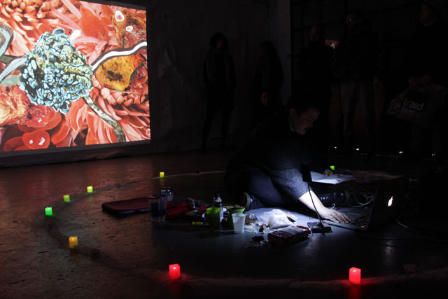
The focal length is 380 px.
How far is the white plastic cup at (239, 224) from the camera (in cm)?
227.5
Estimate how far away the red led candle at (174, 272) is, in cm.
165.2
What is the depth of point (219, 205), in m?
2.602
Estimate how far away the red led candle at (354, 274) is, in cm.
157.7
